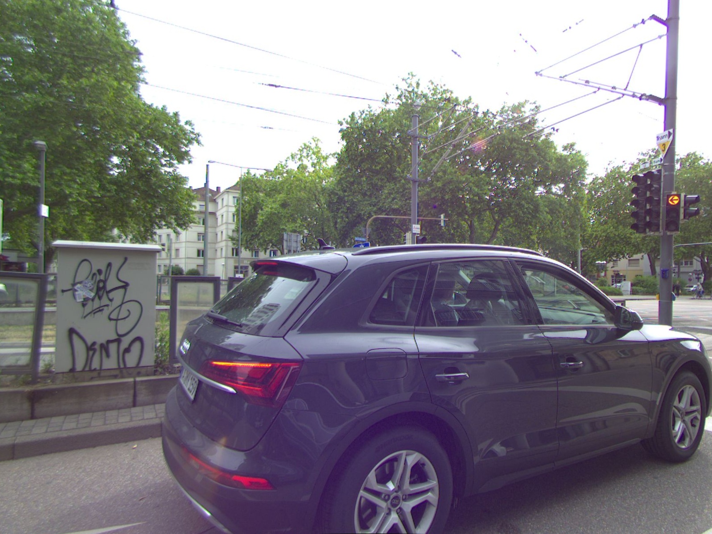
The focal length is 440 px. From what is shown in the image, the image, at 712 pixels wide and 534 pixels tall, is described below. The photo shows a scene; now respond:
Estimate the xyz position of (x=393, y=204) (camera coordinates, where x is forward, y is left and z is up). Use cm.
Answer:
(4206, -364, 576)

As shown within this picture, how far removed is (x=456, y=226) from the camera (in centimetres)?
5394

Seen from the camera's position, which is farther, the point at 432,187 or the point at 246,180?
the point at 246,180

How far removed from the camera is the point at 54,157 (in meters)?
25.4

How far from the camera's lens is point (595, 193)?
254ft

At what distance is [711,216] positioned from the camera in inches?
2228

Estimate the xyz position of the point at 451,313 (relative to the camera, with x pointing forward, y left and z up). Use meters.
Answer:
(3.52, -0.78, -0.36)

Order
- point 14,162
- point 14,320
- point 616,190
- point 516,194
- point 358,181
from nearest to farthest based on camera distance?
point 14,320 < point 14,162 < point 516,194 < point 358,181 < point 616,190

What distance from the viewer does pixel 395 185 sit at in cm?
4483

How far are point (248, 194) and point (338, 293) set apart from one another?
213 feet

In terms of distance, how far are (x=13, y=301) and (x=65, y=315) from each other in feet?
36.9

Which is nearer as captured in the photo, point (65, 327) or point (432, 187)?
point (65, 327)

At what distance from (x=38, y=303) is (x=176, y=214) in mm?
32082

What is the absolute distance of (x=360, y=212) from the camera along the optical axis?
44.3m

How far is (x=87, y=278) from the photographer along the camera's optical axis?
4.15 metres

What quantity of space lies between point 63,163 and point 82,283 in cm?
2621

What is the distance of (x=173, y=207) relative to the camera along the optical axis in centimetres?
3373

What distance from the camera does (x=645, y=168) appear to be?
9665 mm

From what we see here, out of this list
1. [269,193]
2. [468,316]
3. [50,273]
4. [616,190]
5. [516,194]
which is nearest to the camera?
[468,316]

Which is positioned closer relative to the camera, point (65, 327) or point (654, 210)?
point (65, 327)

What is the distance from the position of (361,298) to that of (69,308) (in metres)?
3.19

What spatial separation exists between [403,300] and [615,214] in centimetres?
8291

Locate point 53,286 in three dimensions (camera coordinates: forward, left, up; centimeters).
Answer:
(401, 268, -17)
